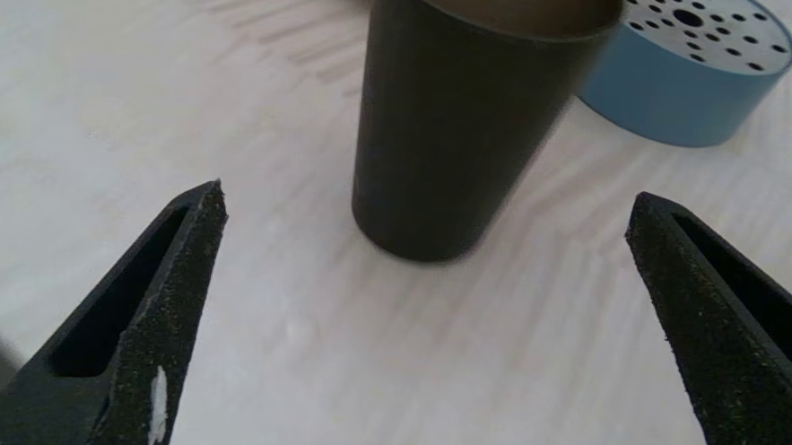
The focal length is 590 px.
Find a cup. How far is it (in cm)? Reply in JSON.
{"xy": [448, 122], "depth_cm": 18.0}
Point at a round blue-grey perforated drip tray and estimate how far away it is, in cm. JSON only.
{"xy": [699, 55], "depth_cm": 30.0}
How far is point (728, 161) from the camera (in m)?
0.328
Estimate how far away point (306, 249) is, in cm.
23.8
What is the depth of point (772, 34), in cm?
33.1
